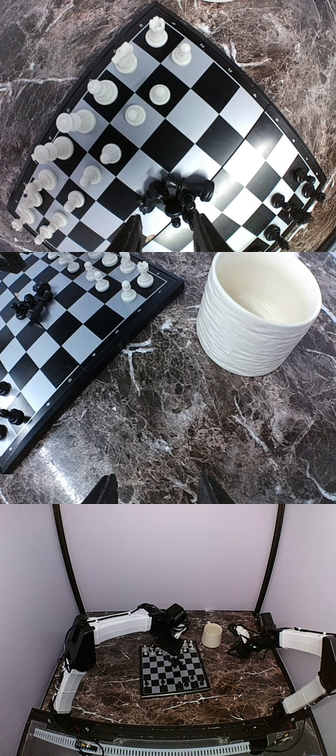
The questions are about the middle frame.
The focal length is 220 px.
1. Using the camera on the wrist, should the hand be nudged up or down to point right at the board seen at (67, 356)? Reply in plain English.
That's a move up.
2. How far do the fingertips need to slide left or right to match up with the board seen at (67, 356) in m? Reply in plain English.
Probably 0.090 metres to the left.
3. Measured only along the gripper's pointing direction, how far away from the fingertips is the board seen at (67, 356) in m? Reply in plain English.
Estimated 0.131 metres.
